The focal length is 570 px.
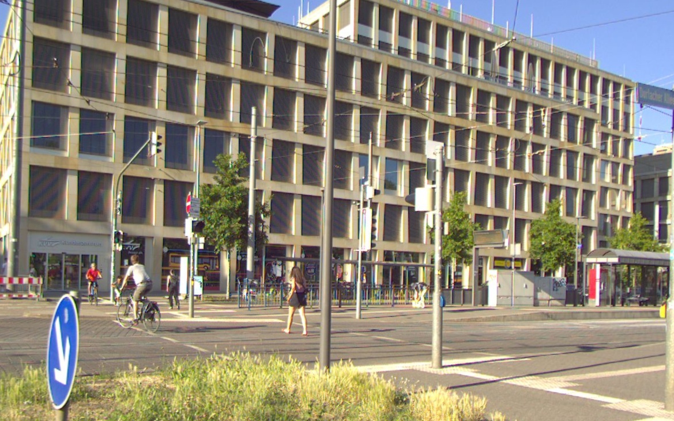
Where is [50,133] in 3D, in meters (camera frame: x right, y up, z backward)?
(-17.19, 4.51, -32.78)

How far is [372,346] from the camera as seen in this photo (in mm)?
11991

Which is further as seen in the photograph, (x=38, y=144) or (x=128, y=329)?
(x=38, y=144)

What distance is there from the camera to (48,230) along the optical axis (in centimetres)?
3245

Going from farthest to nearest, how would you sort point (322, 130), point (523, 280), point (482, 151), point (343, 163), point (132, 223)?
1. point (482, 151)
2. point (343, 163)
3. point (132, 223)
4. point (523, 280)
5. point (322, 130)

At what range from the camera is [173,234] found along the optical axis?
36866 mm

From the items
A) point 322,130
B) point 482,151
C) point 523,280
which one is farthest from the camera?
point 482,151

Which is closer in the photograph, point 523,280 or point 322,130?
point 322,130

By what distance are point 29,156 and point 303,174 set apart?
19.6 metres

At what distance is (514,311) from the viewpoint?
22130 mm

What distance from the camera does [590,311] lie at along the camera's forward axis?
24.9m

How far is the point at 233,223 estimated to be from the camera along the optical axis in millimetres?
30451

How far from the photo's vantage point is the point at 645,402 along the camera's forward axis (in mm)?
6838

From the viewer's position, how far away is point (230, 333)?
13.2 meters

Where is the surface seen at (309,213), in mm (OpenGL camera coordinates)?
(-2185, -209, -44139)

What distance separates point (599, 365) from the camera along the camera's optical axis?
9.78 meters

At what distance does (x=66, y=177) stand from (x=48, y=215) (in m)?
2.43

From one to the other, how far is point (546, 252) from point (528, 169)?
1231 centimetres

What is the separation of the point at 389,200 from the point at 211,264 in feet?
55.4

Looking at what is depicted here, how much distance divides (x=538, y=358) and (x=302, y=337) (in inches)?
194

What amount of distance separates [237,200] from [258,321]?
1607 centimetres

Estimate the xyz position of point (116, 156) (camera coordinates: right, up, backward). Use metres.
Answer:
(-14.03, 3.34, -35.14)
